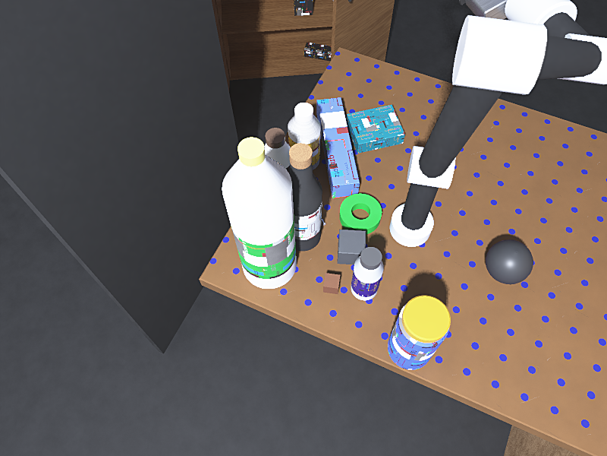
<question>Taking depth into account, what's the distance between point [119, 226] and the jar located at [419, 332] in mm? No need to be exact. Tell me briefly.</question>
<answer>Around 756 millimeters, point to point.</answer>
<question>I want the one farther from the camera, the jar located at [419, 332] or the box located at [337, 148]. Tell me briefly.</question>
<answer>It's the box.</answer>
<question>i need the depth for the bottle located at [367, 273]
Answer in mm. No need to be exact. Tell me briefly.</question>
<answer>Roughly 771 millimeters.</answer>
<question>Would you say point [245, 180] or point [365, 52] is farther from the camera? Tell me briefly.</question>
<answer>It's point [365, 52].</answer>
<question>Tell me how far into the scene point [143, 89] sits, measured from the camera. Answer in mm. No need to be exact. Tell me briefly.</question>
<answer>About 1070 millimeters from the camera.</answer>
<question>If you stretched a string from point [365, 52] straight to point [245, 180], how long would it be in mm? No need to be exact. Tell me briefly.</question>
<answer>About 1572 millimeters.</answer>
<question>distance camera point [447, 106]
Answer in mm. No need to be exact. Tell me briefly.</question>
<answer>I'd say 519 millimeters.</answer>
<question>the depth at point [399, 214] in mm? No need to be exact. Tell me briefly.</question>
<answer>Roughly 883 millimeters from the viewpoint.</answer>
